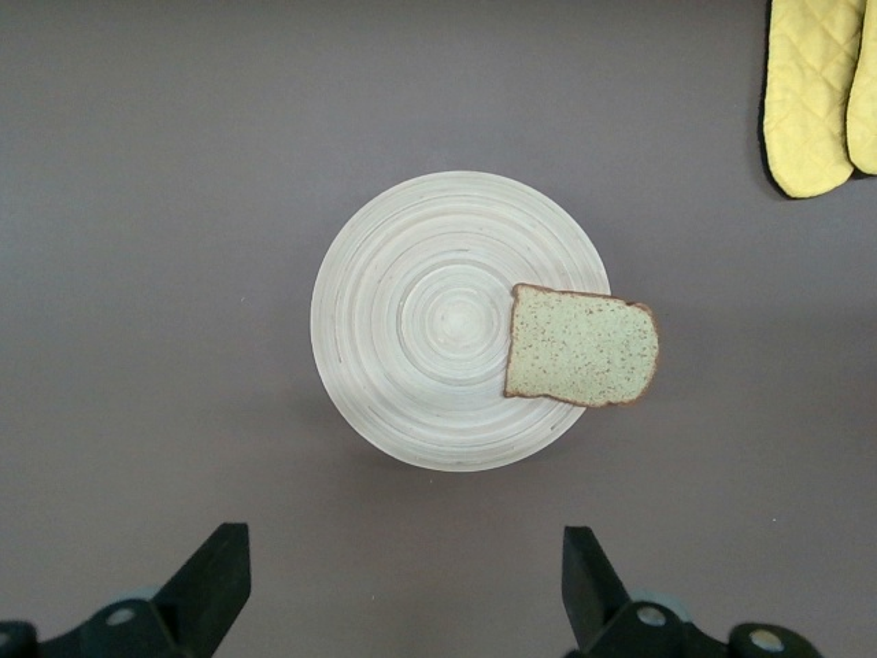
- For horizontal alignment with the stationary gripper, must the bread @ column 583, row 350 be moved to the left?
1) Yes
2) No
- 1
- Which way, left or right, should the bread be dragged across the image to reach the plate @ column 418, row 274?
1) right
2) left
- 2
